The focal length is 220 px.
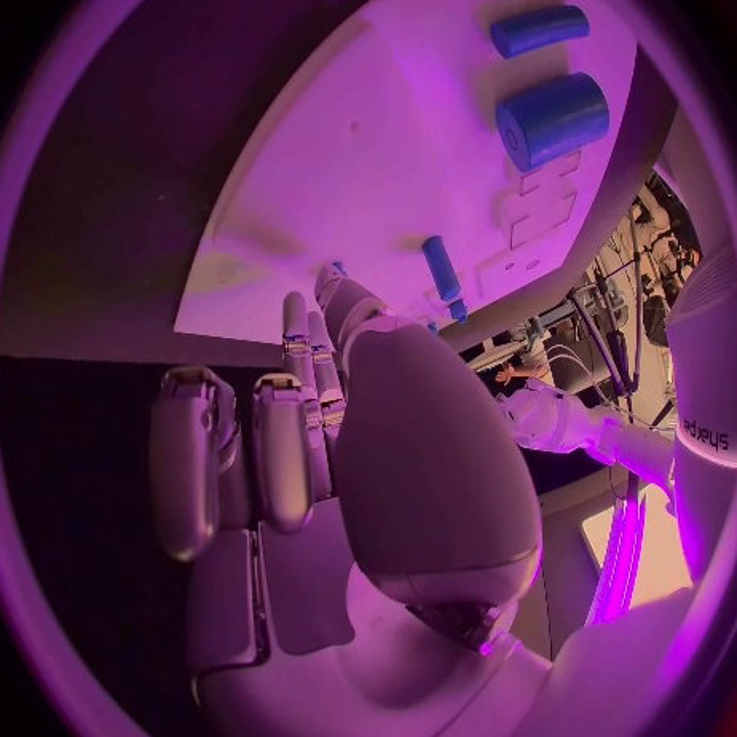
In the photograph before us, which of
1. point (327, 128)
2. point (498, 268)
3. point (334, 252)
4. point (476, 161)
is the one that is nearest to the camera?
point (327, 128)

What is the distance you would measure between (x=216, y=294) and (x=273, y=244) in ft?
0.226

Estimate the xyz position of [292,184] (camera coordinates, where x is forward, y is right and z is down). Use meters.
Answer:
(0.091, -0.039, -0.076)

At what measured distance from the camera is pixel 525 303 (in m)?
0.431

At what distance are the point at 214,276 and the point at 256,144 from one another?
92mm

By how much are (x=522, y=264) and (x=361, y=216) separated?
23.5 cm

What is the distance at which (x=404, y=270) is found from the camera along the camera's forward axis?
0.625 feet

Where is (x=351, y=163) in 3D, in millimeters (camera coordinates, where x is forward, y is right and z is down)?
(91, -9, -84)

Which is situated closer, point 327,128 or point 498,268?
point 327,128

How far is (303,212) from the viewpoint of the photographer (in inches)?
4.26

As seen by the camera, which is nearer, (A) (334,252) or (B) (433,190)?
(B) (433,190)

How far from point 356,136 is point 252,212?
0.208 feet

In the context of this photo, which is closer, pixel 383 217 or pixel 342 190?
pixel 342 190

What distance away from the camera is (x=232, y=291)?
148 millimetres

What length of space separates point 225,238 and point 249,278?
4.2cm

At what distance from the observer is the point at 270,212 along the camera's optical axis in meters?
0.100

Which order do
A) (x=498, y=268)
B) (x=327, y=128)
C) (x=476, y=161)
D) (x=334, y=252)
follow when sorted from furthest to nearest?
1. (x=498, y=268)
2. (x=334, y=252)
3. (x=476, y=161)
4. (x=327, y=128)

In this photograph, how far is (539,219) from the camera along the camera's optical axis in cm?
13.3

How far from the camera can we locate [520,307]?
448 mm

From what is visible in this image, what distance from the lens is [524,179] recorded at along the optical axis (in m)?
0.102

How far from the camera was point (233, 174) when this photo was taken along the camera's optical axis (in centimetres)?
7.6

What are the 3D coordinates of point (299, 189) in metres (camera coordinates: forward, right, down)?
(0.095, -0.037, -0.076)

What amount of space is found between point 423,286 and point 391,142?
151 mm
